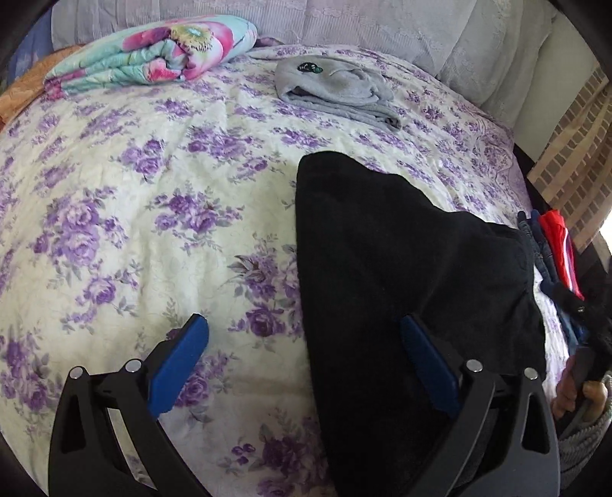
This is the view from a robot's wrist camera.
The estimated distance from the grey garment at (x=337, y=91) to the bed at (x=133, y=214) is 36.7 cm.
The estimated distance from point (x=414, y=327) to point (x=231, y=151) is 20.0 cm.
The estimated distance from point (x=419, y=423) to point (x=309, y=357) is 6.5 cm.
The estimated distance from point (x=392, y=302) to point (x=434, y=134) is 58.3 cm.
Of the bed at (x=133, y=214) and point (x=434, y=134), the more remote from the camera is point (x=434, y=134).
